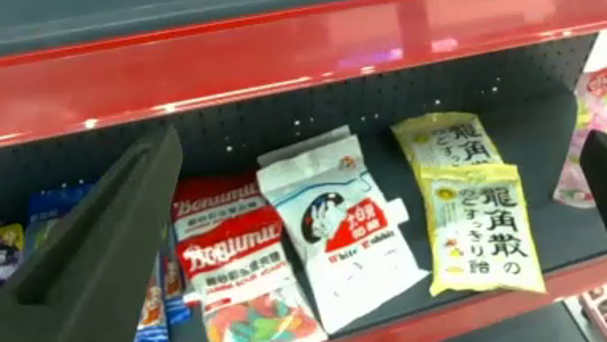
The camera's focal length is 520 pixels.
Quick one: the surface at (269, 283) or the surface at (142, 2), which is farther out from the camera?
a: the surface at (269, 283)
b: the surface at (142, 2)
a
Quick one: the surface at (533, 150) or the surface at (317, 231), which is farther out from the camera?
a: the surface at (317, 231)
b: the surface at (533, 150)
b
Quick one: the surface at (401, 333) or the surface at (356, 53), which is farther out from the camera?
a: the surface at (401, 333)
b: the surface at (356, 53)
a
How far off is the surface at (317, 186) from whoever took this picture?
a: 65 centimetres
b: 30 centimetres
a
